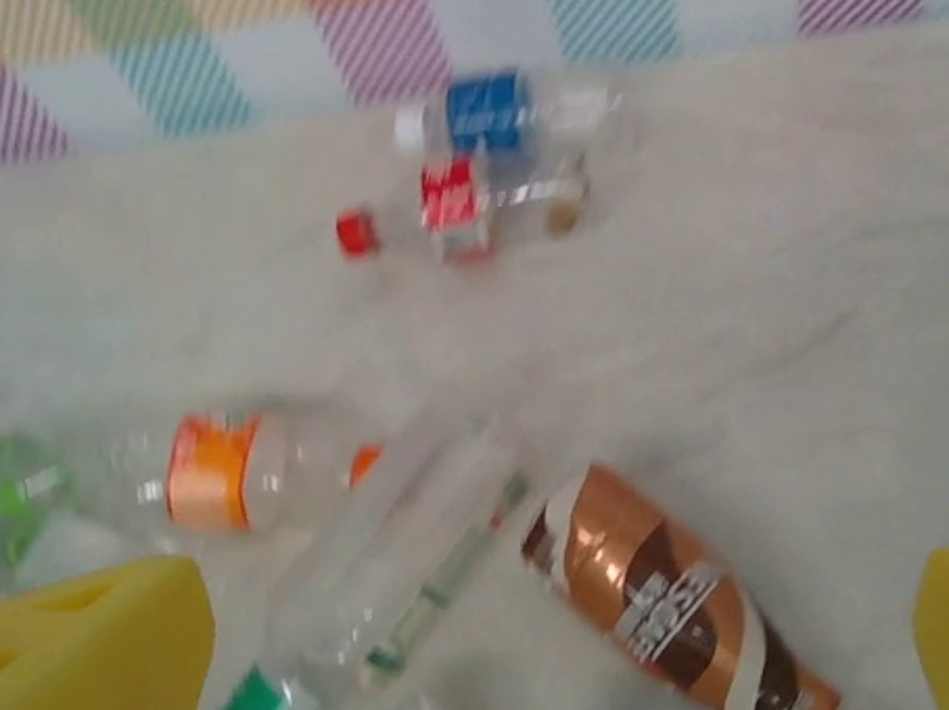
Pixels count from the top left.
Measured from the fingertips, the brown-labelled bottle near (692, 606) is two hundred fifty millimetres away.
